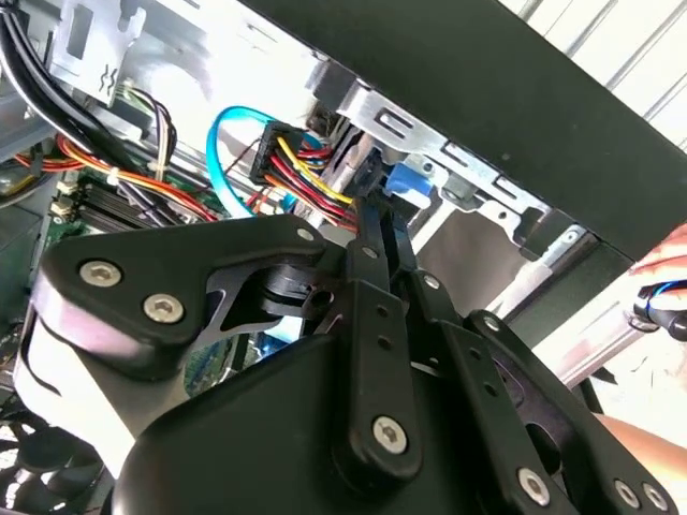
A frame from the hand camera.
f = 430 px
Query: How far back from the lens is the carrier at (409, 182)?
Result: ~5.9 inches
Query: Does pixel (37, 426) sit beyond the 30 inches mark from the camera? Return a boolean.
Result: False
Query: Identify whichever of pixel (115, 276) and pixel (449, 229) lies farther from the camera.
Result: Pixel (449, 229)
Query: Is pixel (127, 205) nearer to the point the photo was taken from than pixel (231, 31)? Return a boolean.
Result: False
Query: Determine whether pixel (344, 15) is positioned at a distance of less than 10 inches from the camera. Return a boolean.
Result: True
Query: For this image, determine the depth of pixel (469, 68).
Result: ~4.7 inches
